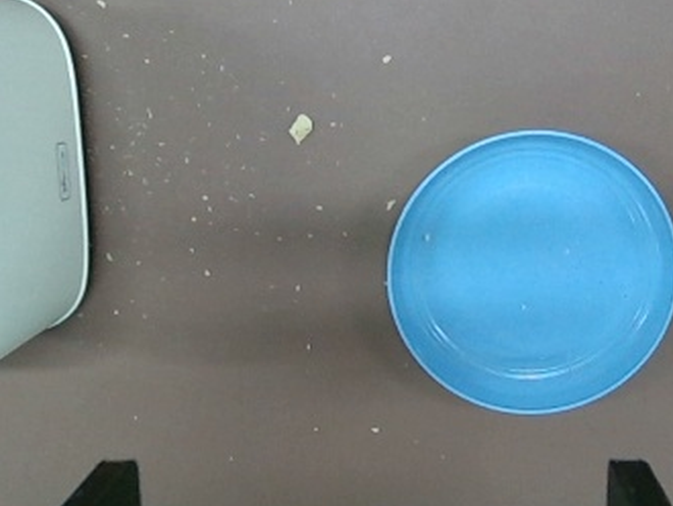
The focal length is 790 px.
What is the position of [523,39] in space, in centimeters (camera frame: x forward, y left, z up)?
(51.3, -12.6, 14.4)

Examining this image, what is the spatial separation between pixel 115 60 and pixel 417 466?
1.186ft

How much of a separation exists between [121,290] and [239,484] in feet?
0.555

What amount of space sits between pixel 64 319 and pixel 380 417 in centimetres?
23.3

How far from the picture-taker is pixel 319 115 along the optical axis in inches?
21.36

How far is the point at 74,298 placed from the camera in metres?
0.569

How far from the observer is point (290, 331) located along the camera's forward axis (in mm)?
584

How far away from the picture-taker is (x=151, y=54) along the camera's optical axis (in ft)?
1.789

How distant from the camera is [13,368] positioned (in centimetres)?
61.4

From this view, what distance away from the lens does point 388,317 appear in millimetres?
573

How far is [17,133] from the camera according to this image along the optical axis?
47.3 centimetres

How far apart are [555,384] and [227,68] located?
0.319 metres

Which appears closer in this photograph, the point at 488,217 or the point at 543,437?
the point at 488,217

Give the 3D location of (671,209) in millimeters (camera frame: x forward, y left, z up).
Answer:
(530, -235, 30)

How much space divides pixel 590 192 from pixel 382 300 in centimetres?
16.5

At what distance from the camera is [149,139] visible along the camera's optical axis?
560mm

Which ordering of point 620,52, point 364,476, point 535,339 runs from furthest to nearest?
point 364,476 → point 535,339 → point 620,52

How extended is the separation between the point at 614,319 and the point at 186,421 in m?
0.320

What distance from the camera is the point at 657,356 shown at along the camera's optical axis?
557 mm

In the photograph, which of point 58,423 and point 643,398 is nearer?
point 643,398

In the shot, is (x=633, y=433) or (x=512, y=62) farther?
(x=633, y=433)

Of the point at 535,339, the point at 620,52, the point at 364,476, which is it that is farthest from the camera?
the point at 364,476

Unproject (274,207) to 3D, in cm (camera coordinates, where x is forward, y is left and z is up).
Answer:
(56.2, 4.2, 3.3)
